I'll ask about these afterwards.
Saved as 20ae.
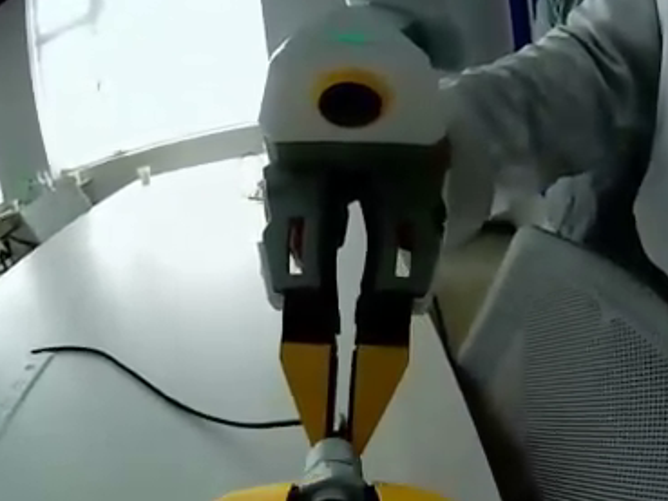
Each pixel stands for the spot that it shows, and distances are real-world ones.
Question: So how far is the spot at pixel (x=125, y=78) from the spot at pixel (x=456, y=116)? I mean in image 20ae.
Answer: Roughly 2.651 m

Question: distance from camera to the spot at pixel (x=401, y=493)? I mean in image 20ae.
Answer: Roughly 0.091 m

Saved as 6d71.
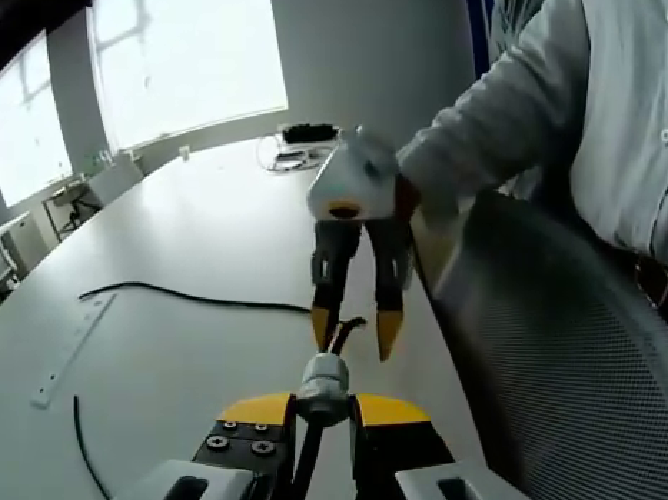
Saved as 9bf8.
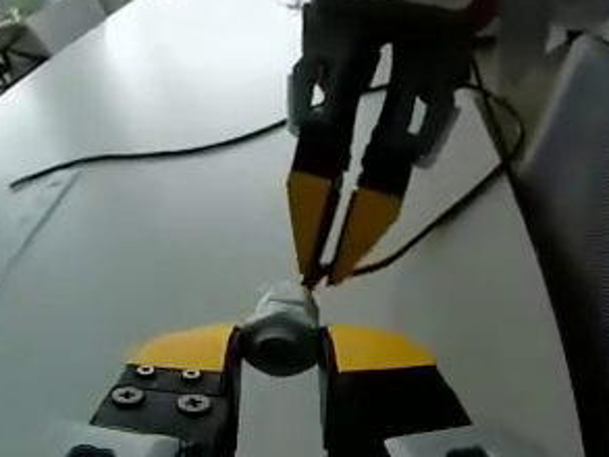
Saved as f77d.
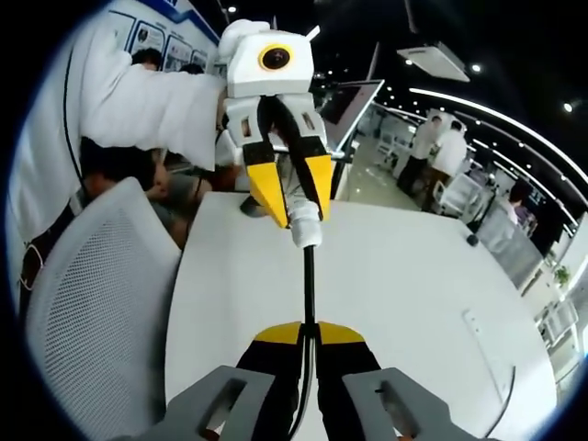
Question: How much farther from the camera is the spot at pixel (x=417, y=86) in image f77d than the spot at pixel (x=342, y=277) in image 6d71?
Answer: 2.904 m

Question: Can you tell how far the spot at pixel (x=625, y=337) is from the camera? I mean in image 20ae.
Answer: Roughly 0.201 m

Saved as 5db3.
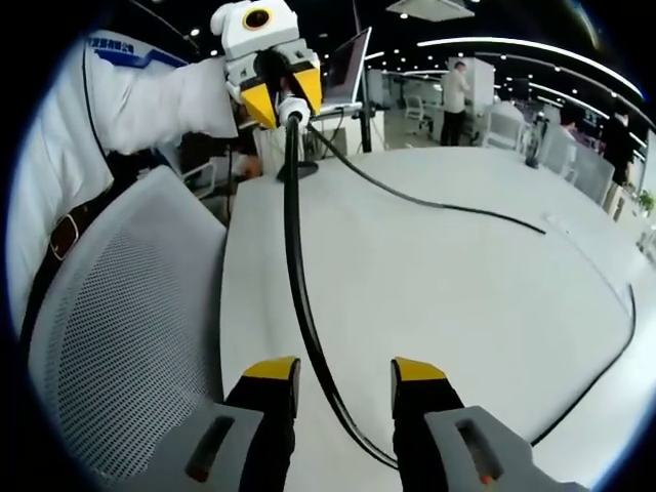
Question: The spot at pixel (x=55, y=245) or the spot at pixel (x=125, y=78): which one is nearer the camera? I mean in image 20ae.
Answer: The spot at pixel (x=55, y=245)

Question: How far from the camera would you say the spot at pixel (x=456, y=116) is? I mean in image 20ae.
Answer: Roughly 0.233 m

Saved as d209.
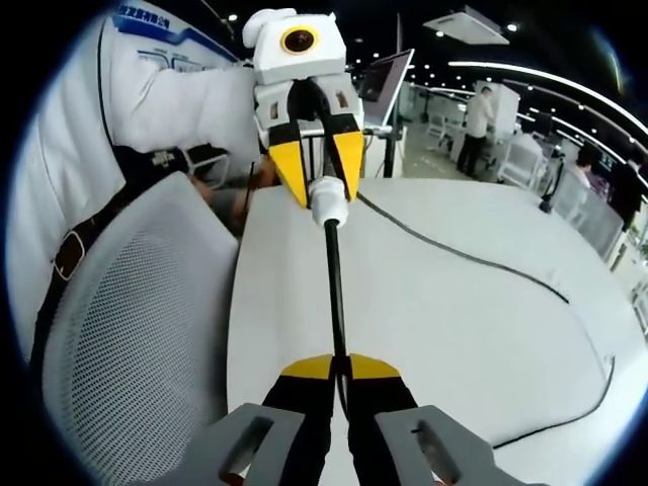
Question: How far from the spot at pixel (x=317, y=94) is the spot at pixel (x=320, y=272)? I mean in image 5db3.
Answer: Roughly 0.181 m

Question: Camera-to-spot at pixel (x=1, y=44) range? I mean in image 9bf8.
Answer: Roughly 2.453 m

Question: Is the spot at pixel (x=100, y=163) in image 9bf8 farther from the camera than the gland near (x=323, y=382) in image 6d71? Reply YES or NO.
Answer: YES

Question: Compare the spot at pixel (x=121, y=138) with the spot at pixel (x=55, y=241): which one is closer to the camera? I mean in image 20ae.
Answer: The spot at pixel (x=55, y=241)

